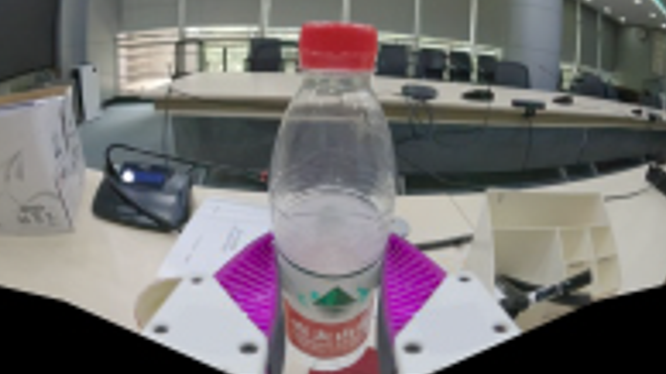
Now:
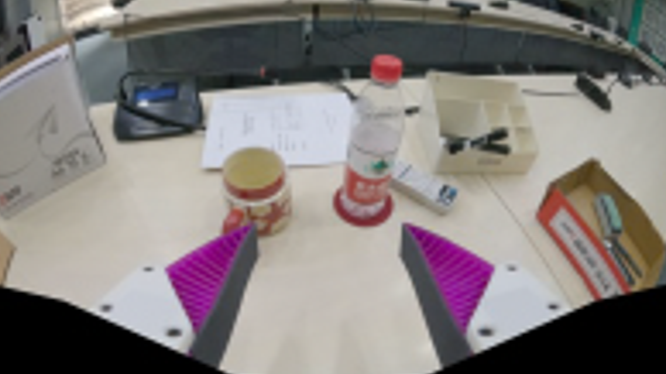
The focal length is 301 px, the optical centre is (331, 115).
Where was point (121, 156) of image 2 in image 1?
[89, 231]
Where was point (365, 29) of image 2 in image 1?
[423, 134]
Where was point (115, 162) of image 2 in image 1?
[80, 235]
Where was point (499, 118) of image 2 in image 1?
[578, 249]
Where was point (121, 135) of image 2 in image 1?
[97, 209]
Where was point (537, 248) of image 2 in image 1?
out of view
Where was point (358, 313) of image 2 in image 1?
out of view
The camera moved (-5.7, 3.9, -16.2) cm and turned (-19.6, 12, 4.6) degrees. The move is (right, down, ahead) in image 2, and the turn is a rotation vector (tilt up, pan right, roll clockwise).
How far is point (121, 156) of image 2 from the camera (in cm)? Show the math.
Same point in image 1: (89, 231)
Lens distortion: too large to triangulate
Estimated depth ≈ 46.4 cm
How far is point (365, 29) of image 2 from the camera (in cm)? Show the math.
Same point in image 1: (423, 134)
Lens distortion: small
Without the rotation = (423, 134) rotated by (19.6, -12, -4.6) degrees = (356, 25)
Disparity in x = 356 - 365 = -9 px, too small to triangulate
Estimated depth ≈ 187.3 cm
